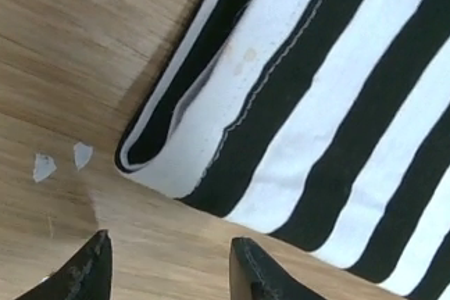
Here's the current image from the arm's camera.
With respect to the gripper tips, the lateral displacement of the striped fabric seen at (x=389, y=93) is 2.7 inches right.
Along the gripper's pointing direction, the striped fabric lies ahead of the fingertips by 1.9 inches.
